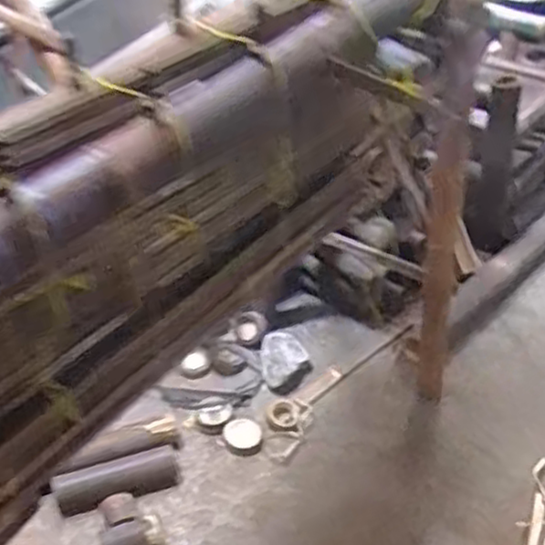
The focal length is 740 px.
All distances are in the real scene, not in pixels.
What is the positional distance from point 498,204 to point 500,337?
1.507 feet

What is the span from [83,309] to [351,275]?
96.4 centimetres

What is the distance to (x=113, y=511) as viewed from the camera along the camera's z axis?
1391mm

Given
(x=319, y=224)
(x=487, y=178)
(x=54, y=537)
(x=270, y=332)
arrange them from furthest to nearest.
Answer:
1. (x=487, y=178)
2. (x=270, y=332)
3. (x=54, y=537)
4. (x=319, y=224)

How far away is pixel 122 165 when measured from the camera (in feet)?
2.470

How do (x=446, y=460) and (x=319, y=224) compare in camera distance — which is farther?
(x=446, y=460)

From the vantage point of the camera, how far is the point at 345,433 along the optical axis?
1630mm

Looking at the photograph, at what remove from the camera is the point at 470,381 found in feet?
5.680

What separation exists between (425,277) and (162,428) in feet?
2.120

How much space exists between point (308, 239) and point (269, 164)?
214 mm

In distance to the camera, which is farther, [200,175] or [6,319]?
[200,175]

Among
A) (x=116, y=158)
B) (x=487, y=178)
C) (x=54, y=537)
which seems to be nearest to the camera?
(x=116, y=158)

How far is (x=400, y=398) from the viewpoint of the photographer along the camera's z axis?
169.7 centimetres

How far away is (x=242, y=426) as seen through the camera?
1613mm

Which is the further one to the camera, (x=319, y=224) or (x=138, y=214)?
(x=319, y=224)

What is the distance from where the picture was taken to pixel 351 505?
1508mm

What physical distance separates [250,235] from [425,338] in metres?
0.643

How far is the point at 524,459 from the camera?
1.582m

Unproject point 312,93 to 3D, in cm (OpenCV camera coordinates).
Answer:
(5.4, -24.3, 101.5)

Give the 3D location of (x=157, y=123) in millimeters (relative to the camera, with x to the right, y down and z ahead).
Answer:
(-121, -156, 776)

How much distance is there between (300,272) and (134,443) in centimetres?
59.1

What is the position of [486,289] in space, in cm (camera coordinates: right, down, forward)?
(57.1, 4.7, 198.9)

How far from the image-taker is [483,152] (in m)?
2.073
